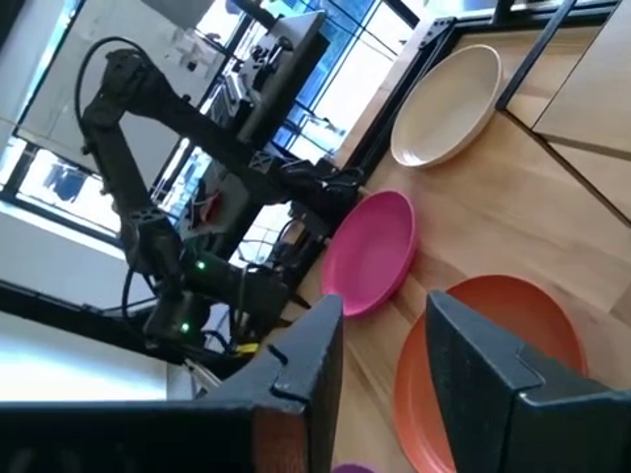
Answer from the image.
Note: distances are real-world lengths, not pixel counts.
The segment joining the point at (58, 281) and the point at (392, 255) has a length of 350 cm.
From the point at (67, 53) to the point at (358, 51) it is 197 cm.
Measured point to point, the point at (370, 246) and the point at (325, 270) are 8 cm apart.
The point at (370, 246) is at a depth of 65 cm.
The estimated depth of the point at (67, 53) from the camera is 285 cm.
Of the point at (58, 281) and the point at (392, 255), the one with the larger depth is the point at (58, 281).
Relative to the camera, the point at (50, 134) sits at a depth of 303 cm.
